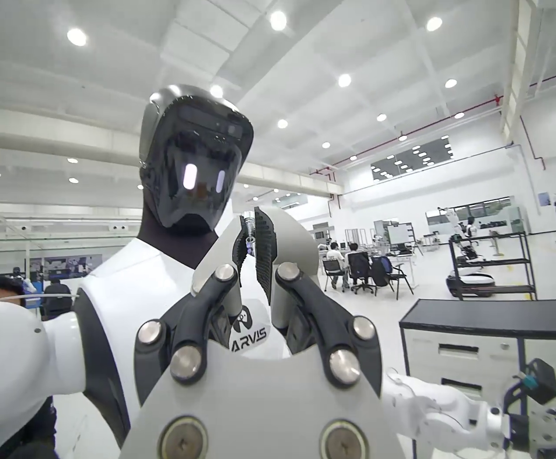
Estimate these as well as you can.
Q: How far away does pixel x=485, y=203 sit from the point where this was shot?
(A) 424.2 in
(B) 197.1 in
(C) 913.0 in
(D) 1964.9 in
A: B
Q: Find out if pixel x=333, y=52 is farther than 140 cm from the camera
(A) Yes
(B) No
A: A
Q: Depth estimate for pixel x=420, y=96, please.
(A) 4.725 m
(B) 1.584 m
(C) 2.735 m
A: A
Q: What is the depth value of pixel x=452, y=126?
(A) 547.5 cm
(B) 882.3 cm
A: A
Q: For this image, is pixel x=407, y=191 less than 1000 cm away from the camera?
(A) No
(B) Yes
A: B
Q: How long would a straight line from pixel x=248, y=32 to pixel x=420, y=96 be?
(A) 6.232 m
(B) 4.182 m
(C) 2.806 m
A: B
